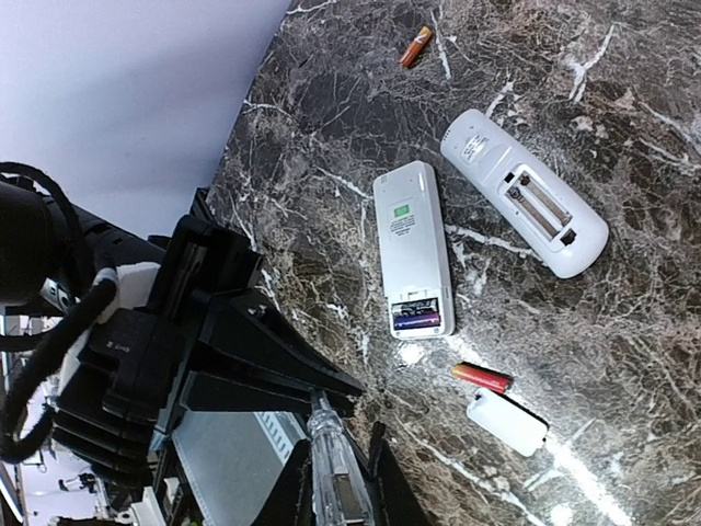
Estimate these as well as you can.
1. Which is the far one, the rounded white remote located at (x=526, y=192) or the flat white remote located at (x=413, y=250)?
The flat white remote.
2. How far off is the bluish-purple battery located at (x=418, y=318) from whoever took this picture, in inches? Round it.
11 in.
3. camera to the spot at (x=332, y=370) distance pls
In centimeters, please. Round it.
17 cm.
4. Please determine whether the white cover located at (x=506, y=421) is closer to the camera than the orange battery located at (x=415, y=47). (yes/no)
Yes.
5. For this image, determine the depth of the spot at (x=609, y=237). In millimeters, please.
190 mm.
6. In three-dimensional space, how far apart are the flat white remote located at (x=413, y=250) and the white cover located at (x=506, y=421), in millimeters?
144 mm.
